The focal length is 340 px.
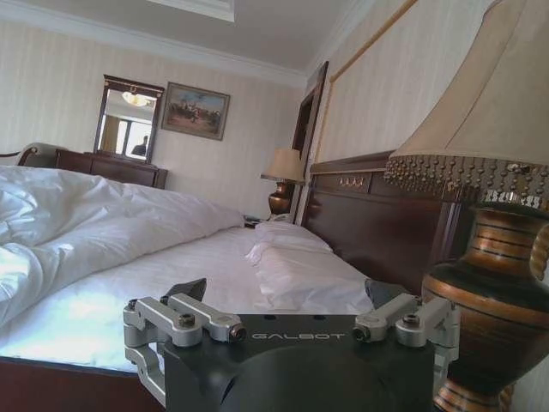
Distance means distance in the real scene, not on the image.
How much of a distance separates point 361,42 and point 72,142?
3679mm

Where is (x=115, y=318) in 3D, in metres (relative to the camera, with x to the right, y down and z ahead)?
(-0.411, 0.294, 0.888)

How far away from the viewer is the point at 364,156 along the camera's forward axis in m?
1.713

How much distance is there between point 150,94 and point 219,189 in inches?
57.91

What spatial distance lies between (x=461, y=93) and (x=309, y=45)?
137.33 inches

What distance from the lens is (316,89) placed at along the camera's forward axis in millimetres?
3566

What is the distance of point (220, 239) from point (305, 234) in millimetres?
533

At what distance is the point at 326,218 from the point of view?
221.4 cm

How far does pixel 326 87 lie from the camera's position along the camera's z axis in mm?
3171

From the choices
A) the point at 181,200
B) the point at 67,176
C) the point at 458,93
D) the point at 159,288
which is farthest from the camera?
the point at 181,200

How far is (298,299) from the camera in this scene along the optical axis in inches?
41.33

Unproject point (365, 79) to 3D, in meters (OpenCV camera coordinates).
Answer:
(0.603, -0.810, 2.102)

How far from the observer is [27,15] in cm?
403.8

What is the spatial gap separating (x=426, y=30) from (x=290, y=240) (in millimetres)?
1207

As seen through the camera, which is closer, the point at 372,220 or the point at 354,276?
the point at 354,276

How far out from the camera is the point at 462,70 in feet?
1.755

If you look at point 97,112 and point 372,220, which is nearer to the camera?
point 372,220

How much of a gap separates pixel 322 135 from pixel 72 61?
11.067 ft

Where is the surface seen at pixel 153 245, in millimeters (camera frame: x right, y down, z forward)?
(-469, 148, 1345)

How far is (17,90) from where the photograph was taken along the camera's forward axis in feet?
13.467

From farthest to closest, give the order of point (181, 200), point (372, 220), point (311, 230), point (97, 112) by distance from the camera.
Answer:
point (97, 112), point (311, 230), point (181, 200), point (372, 220)

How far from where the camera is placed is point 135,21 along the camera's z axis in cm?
385.0

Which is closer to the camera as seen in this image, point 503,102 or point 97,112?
point 503,102
